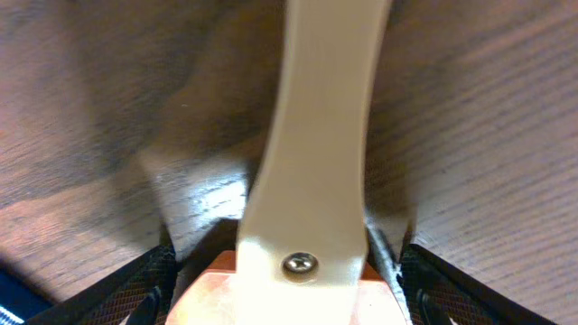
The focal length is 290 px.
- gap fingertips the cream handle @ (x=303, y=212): 3.5 cm
